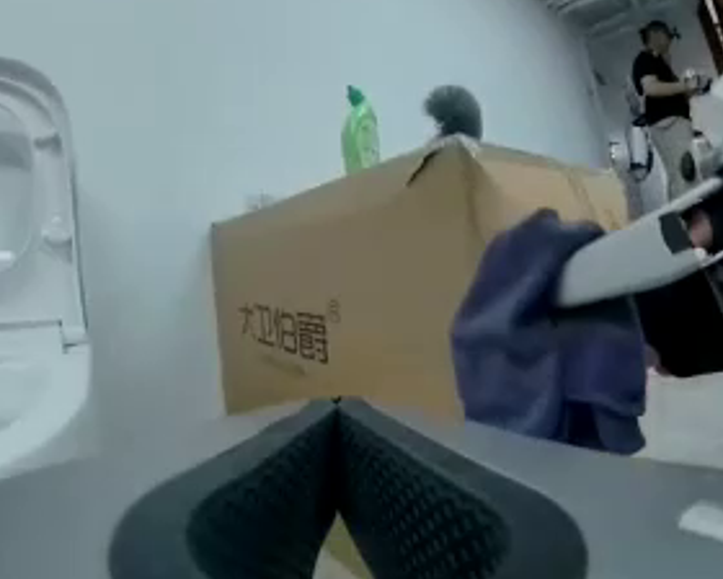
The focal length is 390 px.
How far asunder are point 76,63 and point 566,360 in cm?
114.9

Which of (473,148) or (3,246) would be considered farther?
(3,246)

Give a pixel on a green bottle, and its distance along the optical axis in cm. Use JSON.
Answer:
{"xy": [360, 130], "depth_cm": 68.0}

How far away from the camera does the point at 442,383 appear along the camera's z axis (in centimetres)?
42.6

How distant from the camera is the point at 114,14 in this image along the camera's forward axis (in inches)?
30.40

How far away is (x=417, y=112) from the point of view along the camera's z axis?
1506 mm

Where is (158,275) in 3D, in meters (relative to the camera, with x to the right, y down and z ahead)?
(-0.506, -0.022, 0.912)

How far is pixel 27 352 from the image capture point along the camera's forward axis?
493 millimetres

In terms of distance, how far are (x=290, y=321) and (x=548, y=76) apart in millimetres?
2845

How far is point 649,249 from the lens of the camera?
0.486ft

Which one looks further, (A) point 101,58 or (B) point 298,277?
(A) point 101,58

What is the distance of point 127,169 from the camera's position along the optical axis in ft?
2.777

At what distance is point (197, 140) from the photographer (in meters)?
0.954

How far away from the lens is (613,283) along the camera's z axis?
0.159 meters

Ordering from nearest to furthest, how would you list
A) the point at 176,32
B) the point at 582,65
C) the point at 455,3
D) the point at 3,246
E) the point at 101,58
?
the point at 3,246 → the point at 101,58 → the point at 176,32 → the point at 455,3 → the point at 582,65

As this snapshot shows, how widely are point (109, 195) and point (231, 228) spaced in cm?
32.3

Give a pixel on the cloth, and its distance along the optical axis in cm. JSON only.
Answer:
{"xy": [546, 321], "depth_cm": 17.8}

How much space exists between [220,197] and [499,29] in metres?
2.135

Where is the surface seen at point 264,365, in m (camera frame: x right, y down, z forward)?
(-0.191, 0.155, 0.775)
